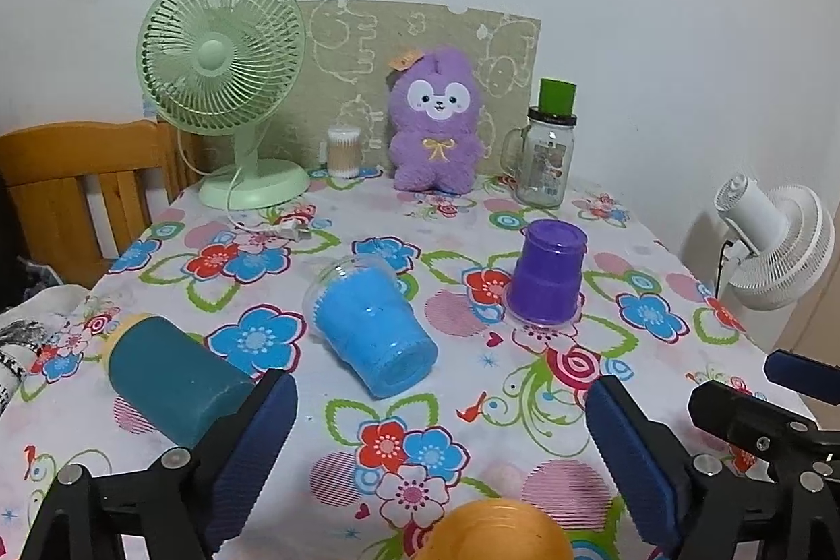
Operator: Which horizontal direction in the frame leads the teal cup @ (174,377) to the purple cup @ (547,273)?
Robot: right
Operator: Versus the blue cup @ (370,330), is the teal cup @ (174,377) further right or further left in the image?
Robot: left
Operator: For the purple cup @ (547,273) to reach the teal cup @ (174,377), which depth direction relative to the camera is needed: farther or closer?
Robot: closer
Operator: On the screen, to get to the teal cup @ (174,377), which vertical direction does the purple cup @ (547,273) need to take?
Robot: down
Operator: Does the purple cup @ (547,273) span more than 9 centimeters in width? Write 1 for yes and 0 for no.
Robot: 0
